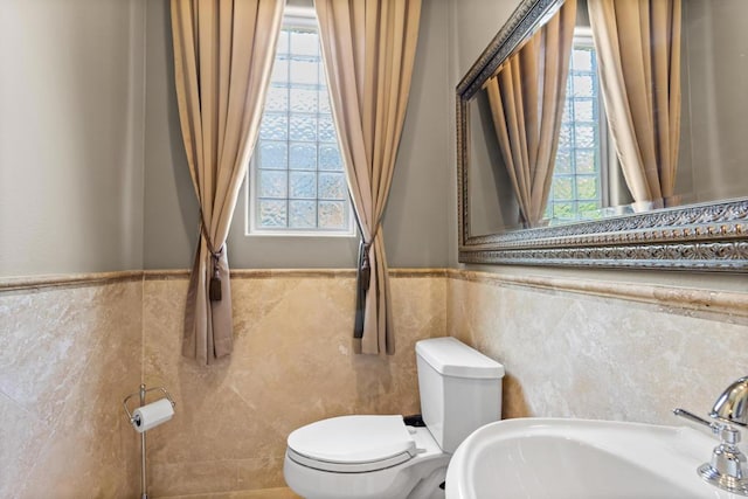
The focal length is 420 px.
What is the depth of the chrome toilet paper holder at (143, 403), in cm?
182.6
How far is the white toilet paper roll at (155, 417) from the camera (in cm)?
162.7
